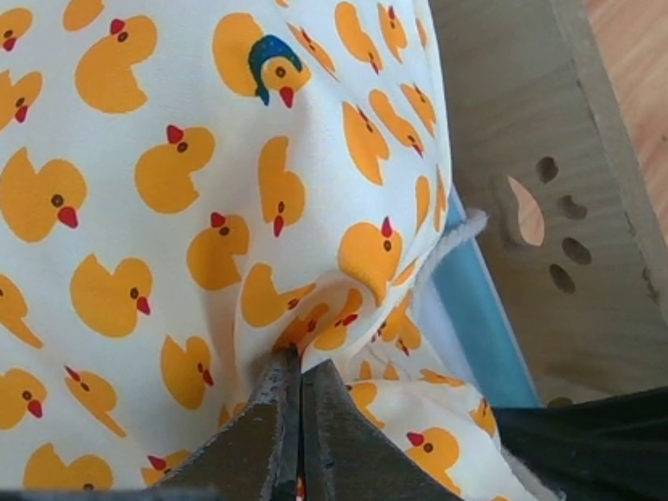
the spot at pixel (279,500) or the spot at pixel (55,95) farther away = the spot at pixel (55,95)
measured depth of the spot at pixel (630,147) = 23.5 centimeters
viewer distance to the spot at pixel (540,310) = 29.3 centimeters
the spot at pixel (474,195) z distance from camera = 29.7 centimeters
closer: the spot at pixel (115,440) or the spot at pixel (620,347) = the spot at pixel (115,440)
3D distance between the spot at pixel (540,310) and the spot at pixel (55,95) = 21.3 centimeters
